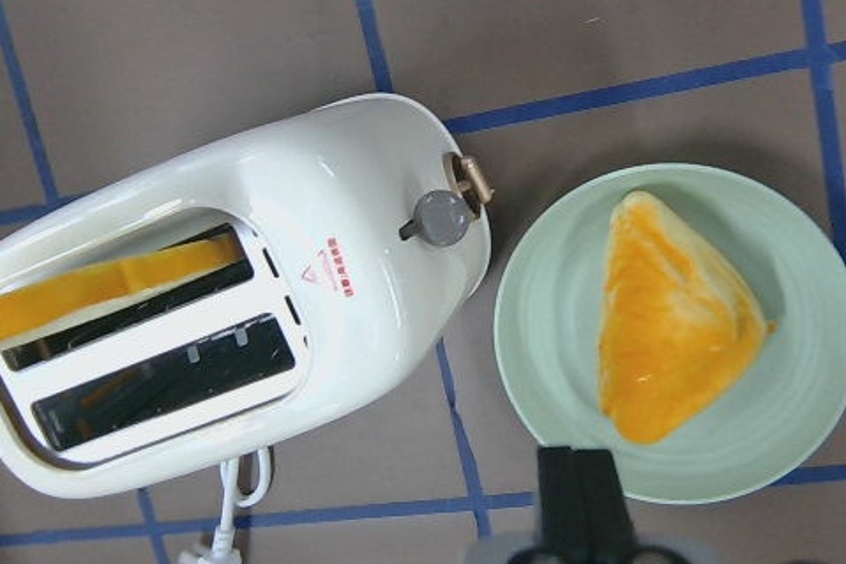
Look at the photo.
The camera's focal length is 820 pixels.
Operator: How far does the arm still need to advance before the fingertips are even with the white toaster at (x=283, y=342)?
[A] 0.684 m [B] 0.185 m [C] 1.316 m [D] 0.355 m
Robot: [B] 0.185 m
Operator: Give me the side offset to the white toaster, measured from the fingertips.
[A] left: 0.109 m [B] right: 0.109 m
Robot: [A] left: 0.109 m
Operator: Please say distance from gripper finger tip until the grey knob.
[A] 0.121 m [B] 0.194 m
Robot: [B] 0.194 m
